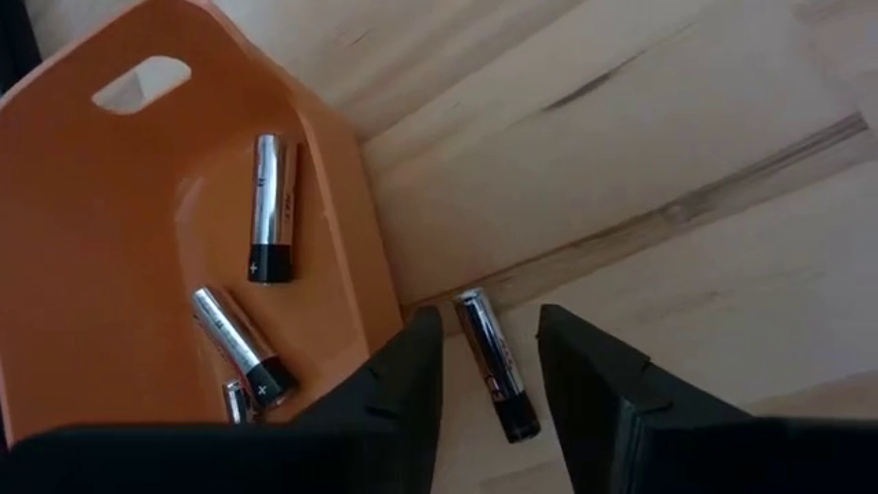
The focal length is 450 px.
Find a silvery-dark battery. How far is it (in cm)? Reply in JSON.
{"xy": [513, 406], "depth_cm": 12.8}
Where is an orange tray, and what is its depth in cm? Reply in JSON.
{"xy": [126, 184], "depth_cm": 15.9}
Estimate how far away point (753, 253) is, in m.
0.109
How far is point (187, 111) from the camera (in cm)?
14.5
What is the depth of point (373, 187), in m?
0.148
